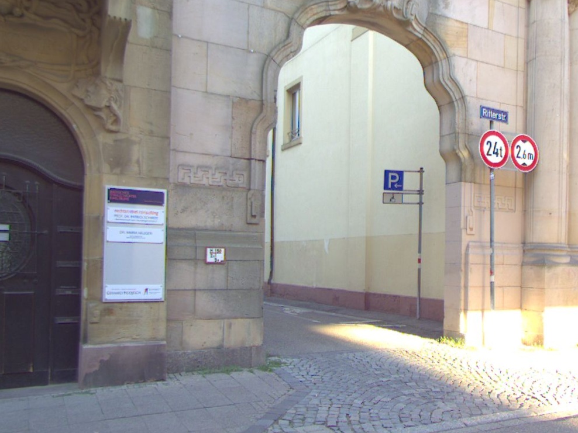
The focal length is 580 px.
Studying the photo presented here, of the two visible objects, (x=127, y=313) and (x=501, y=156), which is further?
(x=501, y=156)

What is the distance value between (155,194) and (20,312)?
1827 millimetres

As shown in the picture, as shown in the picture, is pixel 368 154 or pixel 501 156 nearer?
pixel 501 156

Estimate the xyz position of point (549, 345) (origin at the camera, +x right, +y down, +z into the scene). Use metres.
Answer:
(4.12, 1.96, 8.66)

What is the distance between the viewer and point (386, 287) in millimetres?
12958

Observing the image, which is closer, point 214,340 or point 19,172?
point 19,172

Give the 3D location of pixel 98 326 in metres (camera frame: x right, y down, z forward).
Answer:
(-2.00, 1.13, 6.30)

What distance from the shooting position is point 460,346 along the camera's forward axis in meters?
8.41

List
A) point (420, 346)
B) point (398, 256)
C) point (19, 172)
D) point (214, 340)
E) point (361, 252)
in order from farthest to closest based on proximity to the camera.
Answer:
point (361, 252), point (398, 256), point (420, 346), point (214, 340), point (19, 172)

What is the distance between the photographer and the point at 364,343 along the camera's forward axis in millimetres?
8473

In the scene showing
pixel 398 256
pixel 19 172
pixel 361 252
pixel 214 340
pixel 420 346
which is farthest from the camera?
pixel 361 252

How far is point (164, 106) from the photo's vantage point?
6994 millimetres

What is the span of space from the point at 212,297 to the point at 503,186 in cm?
522

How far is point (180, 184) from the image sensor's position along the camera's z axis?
23.5 ft

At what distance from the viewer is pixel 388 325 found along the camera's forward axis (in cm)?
1063

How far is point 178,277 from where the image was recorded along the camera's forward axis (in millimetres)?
6984

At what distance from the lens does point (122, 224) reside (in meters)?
6.45

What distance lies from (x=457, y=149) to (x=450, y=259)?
1694mm

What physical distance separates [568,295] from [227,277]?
5.72m

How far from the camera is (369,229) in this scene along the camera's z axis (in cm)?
1370

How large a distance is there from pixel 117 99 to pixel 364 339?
4.92 m

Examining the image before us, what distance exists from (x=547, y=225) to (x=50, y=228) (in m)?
7.26

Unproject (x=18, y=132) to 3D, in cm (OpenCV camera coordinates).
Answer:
(-501, -148, 1149)
